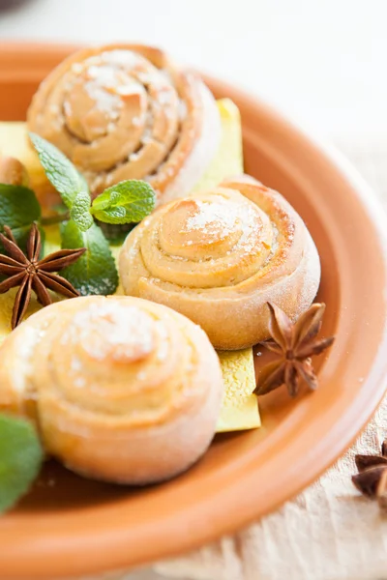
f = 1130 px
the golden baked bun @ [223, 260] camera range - 37.4 cm
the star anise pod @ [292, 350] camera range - 36.5 cm
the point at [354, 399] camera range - 35.6 cm
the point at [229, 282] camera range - 37.4 cm
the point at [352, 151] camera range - 51.3 cm
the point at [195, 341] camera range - 35.0 cm
